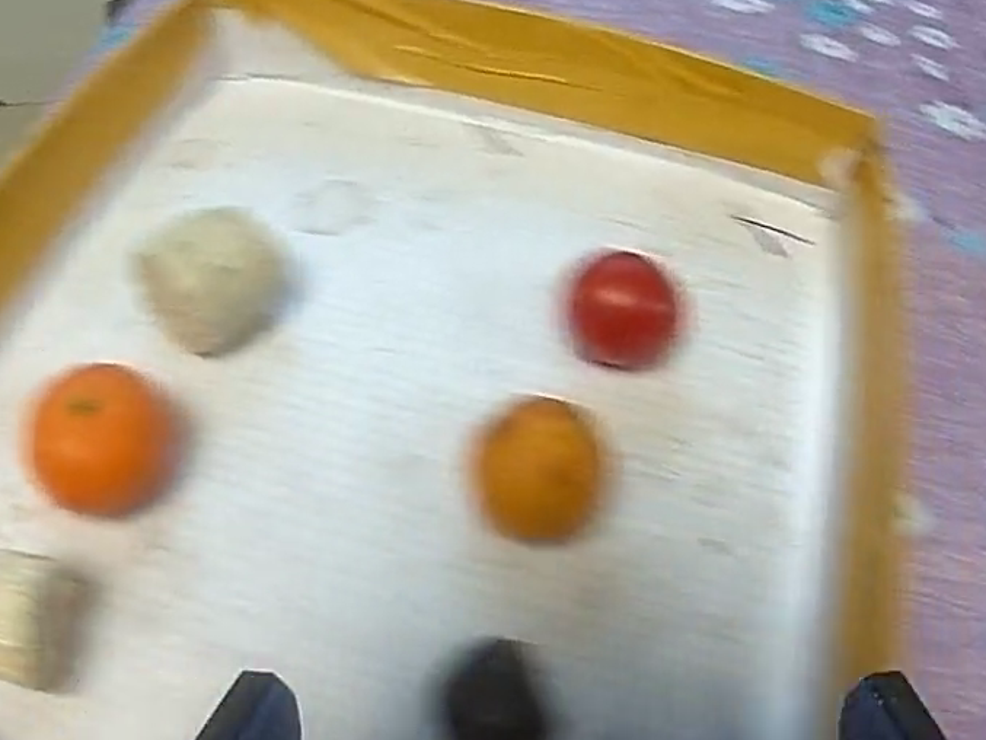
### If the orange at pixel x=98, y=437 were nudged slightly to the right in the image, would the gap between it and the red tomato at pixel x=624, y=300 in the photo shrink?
yes

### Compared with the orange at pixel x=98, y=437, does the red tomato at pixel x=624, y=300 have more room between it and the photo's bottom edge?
yes

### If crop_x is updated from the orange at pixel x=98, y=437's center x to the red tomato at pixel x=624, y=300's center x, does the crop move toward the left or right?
right

